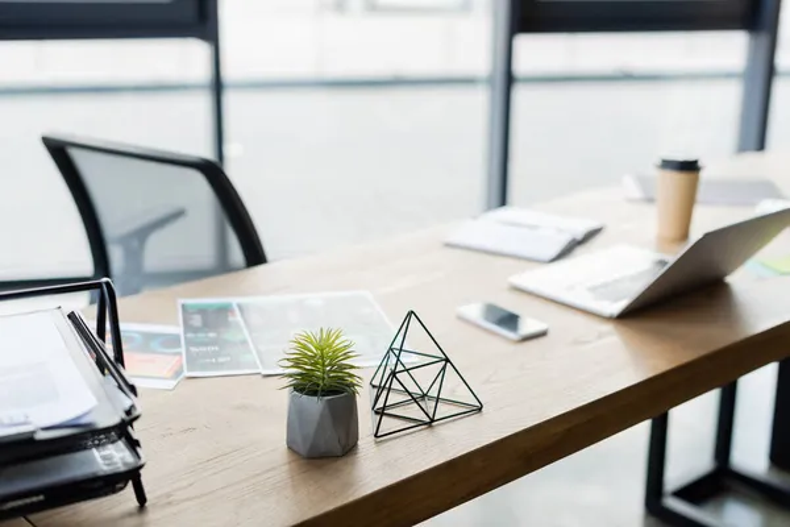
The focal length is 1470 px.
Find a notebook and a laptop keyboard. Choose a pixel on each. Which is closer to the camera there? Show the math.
Notebook: at (524, 233), depth: about 256.2 cm
Laptop keyboard: at (626, 283), depth: about 229.8 cm
Depths: 229.8 < 256.2
Closer: laptop keyboard
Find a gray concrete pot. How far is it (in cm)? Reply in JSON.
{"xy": [321, 424], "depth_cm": 173.0}
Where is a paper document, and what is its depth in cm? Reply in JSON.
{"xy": [274, 328], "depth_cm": 210.6}
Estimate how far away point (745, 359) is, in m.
2.106
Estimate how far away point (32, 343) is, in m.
1.747
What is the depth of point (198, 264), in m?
2.579
